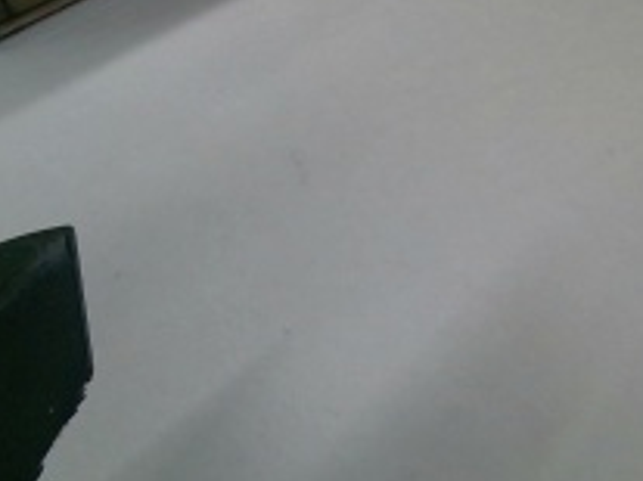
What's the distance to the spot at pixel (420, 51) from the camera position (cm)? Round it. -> about 18 centimeters
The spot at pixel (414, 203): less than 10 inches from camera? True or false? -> true
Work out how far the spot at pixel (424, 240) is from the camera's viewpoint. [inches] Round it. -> about 6 inches
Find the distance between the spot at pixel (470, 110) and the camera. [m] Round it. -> about 0.17 meters
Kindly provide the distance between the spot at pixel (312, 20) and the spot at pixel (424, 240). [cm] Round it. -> about 8 centimeters
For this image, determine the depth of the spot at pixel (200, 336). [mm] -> about 134 millimeters
